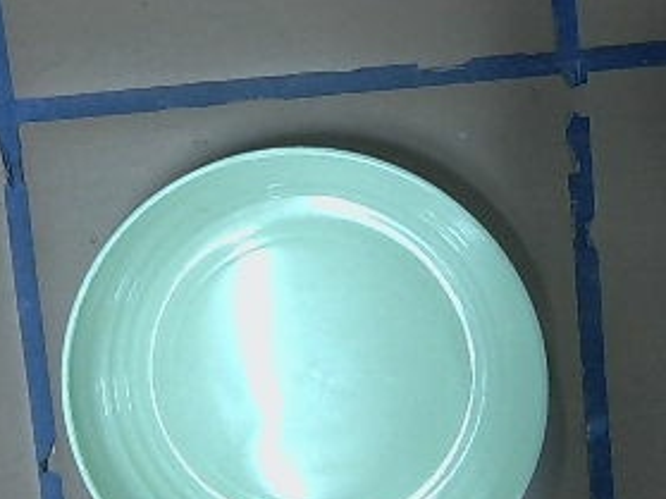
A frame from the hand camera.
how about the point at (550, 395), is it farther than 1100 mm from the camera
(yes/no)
No.
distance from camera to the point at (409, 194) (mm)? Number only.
463
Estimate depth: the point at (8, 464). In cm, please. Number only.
50.9
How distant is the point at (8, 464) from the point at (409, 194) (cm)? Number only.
21.9
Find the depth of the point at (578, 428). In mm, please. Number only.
484
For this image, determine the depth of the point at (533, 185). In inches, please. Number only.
18.4
